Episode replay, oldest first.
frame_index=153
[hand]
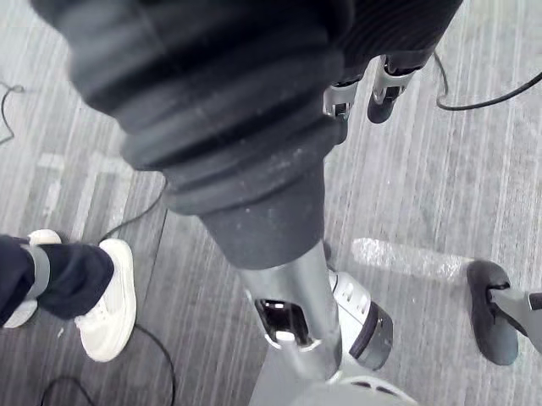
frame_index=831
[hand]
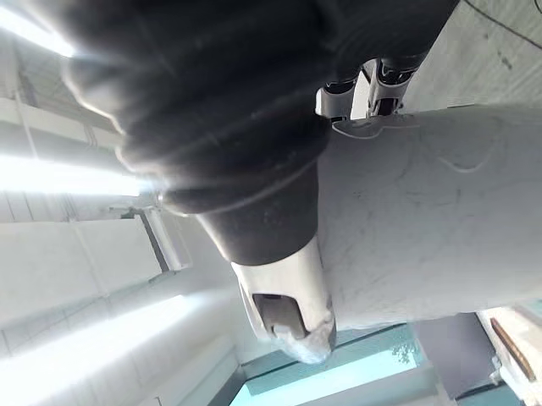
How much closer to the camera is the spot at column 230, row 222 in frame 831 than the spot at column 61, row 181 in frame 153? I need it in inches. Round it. 25 inches.
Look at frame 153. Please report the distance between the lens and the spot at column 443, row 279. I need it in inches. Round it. 22 inches.
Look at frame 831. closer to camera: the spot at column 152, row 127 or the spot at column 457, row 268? The spot at column 152, row 127.
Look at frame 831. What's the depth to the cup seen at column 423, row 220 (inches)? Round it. 3 inches.
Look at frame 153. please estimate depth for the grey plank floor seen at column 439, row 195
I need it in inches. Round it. 23 inches.
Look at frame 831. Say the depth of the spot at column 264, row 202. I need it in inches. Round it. 3 inches.
